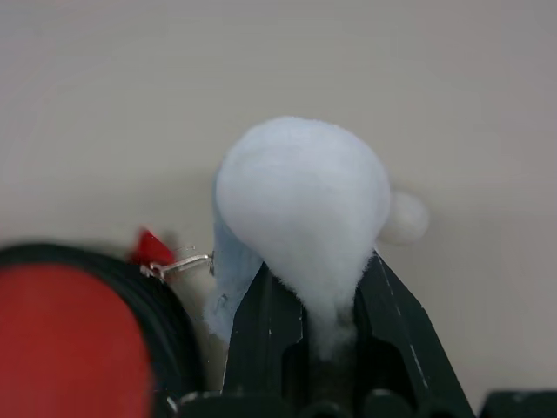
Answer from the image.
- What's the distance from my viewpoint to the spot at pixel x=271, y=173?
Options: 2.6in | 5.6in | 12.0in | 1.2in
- 2.6in
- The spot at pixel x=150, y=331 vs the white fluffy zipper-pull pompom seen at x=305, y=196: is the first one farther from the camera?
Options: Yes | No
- Yes
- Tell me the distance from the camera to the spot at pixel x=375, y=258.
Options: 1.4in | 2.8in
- 2.8in
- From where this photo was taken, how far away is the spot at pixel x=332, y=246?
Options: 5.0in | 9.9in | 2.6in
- 2.6in
